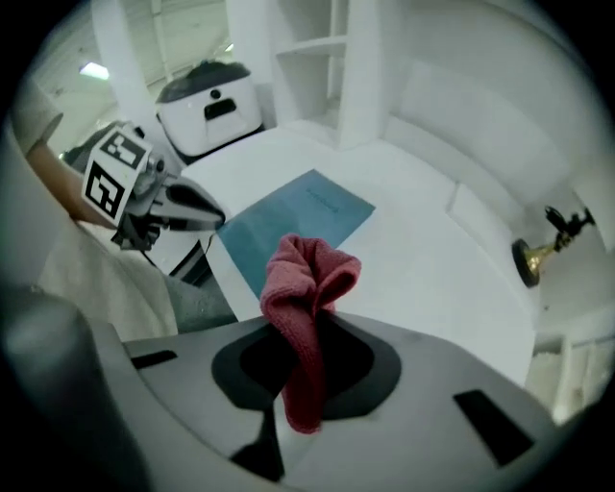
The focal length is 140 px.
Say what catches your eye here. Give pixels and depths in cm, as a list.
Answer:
- crumpled red fabric cloth [305,289]: 8.8 cm

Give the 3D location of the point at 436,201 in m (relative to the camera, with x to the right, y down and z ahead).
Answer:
(0.295, -0.094, 0.265)

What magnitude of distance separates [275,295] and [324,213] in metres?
0.171

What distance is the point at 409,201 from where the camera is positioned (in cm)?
25.8

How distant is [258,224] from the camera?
0.217 m

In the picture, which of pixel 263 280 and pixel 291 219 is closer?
pixel 263 280

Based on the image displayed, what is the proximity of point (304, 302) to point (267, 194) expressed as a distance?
226 mm

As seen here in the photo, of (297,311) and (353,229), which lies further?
(353,229)

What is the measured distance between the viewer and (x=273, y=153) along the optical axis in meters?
0.344

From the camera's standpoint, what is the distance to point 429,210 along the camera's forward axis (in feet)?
0.813

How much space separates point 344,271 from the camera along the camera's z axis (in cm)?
9.8

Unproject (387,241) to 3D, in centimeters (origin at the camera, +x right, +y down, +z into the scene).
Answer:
(12.4, 0.0, 21.2)

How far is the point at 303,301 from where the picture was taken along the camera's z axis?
0.093m

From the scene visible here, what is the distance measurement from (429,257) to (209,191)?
1.465ft

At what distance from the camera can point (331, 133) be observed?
38.5 cm

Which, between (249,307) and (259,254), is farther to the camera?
(259,254)

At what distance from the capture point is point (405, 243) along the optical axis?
210mm

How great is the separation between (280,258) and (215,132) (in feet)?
2.740
